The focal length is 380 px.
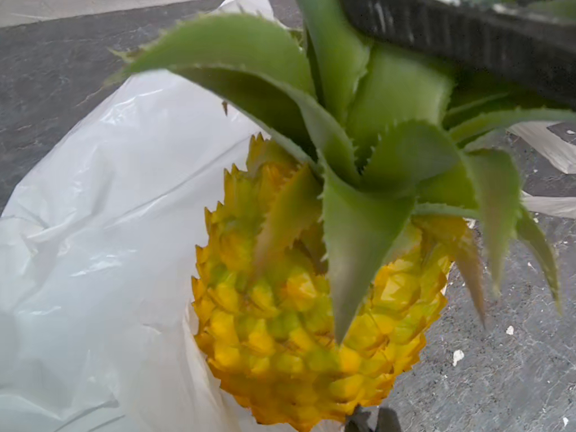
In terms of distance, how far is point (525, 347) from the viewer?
27.9 cm

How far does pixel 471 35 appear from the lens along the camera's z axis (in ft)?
0.20

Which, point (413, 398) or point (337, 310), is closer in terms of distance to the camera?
point (337, 310)

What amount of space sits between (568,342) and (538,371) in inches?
1.58

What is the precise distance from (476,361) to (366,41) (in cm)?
28.6

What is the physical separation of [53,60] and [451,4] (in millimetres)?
555

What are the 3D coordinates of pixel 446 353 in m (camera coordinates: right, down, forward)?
(0.130, 0.106, 0.287)

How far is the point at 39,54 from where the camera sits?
52.4 cm

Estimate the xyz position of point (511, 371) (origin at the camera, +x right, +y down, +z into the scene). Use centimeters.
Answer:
(18.0, 11.9, 27.2)

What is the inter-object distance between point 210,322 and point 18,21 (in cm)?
59.7

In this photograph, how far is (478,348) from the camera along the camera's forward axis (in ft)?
0.94

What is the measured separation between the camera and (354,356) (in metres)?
0.12

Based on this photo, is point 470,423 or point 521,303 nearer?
point 470,423

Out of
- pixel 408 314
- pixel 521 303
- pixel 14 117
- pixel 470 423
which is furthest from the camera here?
pixel 14 117

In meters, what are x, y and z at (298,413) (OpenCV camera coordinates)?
(0.005, 0.066, 0.137)

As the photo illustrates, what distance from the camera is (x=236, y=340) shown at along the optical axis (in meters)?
0.13

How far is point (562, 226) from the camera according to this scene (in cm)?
32.7

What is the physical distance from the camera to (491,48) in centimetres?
6.0

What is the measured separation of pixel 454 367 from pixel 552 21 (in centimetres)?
28.2

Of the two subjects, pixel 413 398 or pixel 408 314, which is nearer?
pixel 408 314

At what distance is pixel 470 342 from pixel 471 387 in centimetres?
3.3

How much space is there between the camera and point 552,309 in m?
0.29

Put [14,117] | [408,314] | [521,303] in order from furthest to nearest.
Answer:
[14,117] > [521,303] > [408,314]
